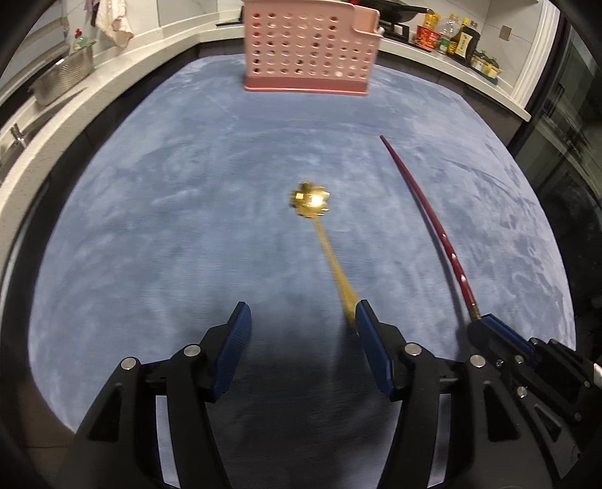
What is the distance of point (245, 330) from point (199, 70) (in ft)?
1.57

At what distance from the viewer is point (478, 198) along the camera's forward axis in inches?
8.17

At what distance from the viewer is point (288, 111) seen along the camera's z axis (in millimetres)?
247

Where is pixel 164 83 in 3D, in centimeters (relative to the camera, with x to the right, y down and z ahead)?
(-26.2, -30.6, 30.3)

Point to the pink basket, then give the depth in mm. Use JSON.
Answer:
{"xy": [307, 45], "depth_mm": 217}

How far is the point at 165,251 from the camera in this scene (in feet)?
0.49

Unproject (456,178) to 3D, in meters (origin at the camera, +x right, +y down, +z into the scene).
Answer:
(0.180, -0.076, 0.218)

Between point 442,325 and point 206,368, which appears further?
point 442,325

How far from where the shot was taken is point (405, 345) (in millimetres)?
77

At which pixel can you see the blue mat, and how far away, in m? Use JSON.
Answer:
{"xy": [188, 226], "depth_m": 0.161}

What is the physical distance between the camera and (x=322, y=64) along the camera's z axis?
245mm

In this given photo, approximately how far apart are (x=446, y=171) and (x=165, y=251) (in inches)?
11.46

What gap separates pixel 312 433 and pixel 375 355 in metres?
0.07

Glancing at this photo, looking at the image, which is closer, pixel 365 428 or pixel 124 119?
pixel 365 428

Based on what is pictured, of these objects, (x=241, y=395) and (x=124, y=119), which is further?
(x=124, y=119)

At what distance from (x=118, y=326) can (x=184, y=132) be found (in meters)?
0.21

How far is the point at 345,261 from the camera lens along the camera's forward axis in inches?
6.22

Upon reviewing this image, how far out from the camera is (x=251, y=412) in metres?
0.11

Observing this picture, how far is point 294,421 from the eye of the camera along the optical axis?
106 mm
